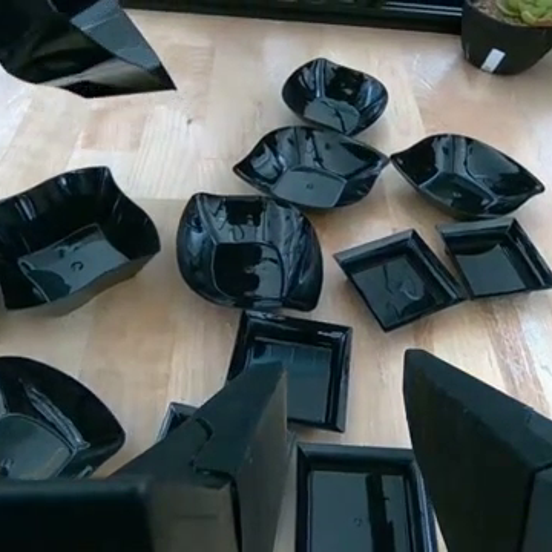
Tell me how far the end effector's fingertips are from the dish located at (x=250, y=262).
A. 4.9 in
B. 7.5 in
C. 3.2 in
B
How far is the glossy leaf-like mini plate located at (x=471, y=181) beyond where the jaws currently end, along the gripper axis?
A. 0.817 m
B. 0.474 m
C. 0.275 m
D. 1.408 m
C
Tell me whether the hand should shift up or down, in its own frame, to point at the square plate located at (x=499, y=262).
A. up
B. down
B
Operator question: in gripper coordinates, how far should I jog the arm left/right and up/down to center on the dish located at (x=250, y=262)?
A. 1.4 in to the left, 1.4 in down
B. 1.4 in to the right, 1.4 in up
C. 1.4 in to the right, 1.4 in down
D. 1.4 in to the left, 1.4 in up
A
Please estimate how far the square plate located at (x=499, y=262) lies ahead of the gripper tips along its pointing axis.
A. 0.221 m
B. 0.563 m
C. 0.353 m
A
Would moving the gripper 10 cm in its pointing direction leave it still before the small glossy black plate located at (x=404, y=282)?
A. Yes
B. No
A
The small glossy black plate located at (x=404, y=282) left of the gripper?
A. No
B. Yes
A
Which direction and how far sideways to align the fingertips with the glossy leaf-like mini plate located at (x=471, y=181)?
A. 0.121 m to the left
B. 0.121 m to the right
B
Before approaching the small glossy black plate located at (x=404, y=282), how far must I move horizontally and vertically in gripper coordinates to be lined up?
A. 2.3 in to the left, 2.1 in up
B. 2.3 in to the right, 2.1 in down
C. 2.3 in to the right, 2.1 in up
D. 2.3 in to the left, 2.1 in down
B
